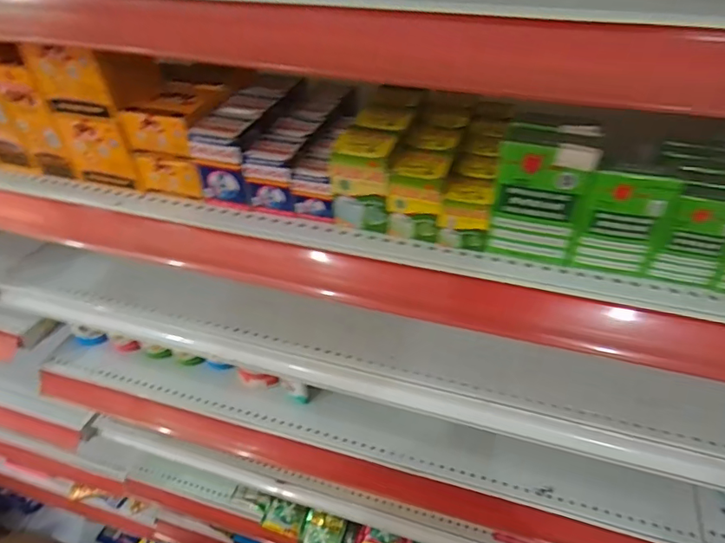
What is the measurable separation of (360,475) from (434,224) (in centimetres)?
56.0

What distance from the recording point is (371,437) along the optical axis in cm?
64.1

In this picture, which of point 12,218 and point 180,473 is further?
point 180,473

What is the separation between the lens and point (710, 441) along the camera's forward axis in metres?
0.446

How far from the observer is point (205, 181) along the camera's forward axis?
1.446 ft

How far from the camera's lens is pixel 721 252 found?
1.092 ft

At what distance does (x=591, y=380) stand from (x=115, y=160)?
1.648 ft

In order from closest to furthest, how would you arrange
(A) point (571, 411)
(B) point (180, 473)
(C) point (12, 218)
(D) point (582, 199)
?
(D) point (582, 199), (A) point (571, 411), (C) point (12, 218), (B) point (180, 473)

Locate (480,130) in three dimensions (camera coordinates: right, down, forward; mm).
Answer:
(101, -121, 430)

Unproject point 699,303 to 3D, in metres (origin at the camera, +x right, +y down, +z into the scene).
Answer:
(0.237, 0.023, 0.349)

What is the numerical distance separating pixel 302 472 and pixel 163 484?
1.081 feet

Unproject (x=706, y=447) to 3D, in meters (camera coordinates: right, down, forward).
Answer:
(0.309, 0.158, 0.445)

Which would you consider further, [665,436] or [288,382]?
[288,382]

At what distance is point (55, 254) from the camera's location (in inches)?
26.59

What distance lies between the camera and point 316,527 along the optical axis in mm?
867

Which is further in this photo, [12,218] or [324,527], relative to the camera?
[324,527]

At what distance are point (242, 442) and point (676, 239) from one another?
735 millimetres

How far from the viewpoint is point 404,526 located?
813 millimetres

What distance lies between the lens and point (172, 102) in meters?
0.432

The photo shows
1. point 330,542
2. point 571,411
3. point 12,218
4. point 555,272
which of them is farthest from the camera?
point 330,542

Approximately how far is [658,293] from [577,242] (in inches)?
2.70

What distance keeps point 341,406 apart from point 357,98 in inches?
15.30

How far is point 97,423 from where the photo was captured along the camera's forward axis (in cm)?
87.4
